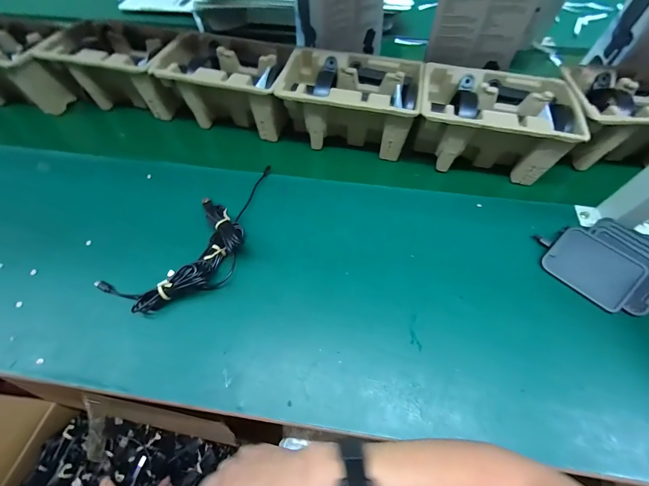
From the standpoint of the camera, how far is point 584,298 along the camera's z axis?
1.236ft

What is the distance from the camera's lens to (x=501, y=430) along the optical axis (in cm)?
30.3

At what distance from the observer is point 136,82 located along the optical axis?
51.8cm

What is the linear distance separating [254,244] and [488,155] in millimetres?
410

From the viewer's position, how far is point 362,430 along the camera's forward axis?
11.86 inches

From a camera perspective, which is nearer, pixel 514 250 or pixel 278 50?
pixel 514 250

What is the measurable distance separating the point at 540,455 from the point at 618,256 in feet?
0.914

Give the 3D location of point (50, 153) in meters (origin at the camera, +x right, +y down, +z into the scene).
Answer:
(-0.474, -0.155, 0.504)

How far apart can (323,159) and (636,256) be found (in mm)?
476

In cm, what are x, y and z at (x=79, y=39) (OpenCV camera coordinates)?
(-45.0, -37.3, 53.6)

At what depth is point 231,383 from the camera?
13.38 inches

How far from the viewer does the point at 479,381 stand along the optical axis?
0.333 metres

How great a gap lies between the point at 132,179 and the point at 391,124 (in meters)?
0.511

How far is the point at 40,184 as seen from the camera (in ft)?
1.662

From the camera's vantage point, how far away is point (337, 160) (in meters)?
0.544

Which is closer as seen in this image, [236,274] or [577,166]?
[236,274]

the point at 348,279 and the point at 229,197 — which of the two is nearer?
the point at 348,279

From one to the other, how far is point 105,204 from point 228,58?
36.6 cm

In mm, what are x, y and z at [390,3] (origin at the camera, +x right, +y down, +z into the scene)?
(160, -584, 713)

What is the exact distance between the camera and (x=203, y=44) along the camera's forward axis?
53.3 cm

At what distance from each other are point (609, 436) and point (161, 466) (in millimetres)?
648

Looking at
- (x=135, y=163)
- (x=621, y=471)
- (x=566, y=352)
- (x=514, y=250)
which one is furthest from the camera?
(x=135, y=163)

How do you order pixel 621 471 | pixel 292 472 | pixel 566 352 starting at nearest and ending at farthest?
1. pixel 292 472
2. pixel 621 471
3. pixel 566 352
